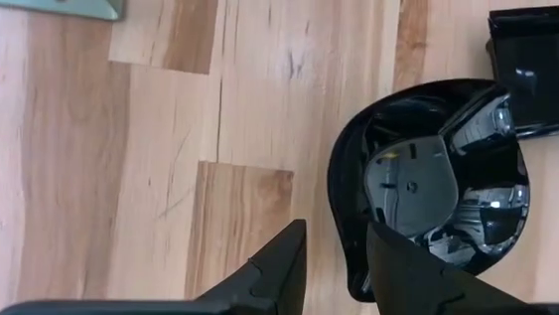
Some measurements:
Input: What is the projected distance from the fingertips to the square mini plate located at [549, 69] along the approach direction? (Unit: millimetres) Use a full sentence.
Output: Looking down the gripper's axis, the fingertips are behind the square mini plate located at [549, 69] by 74 millimetres.
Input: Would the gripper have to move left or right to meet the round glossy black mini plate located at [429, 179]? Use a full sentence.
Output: Relative to my fingers, the round glossy black mini plate located at [429, 179] is on my right.
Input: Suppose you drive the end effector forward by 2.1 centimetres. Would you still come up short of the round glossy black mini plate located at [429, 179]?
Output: yes
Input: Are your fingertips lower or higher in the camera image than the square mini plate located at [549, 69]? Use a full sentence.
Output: The fingertips are lower in the camera image.
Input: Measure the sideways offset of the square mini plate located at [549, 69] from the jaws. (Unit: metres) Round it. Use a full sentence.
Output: Taken left-right from the claw, the square mini plate located at [549, 69] is located 0.11 metres to the right.
